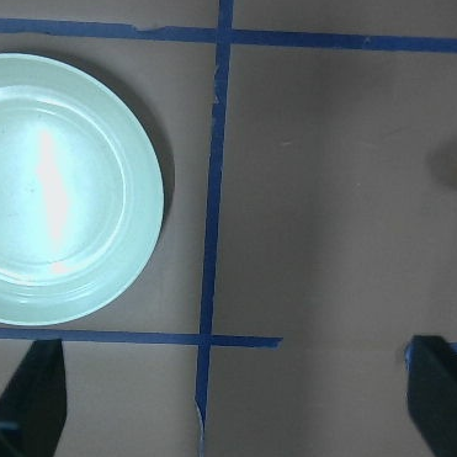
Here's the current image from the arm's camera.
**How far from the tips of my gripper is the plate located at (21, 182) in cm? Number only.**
30.5

